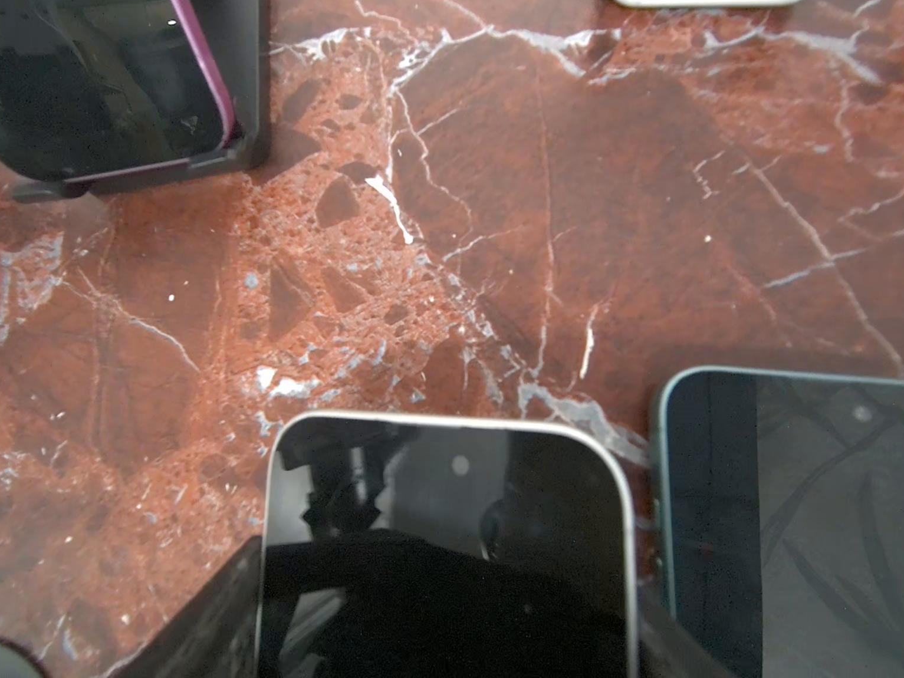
Which way should the phone at x=825, y=482 slide to reach the nearer side edge of the photo, right or left? Answer: right
If I slice the image with a vertical cut through the gripper, which piece, left or right, would contain the phone at x=825, y=482? Answer: right
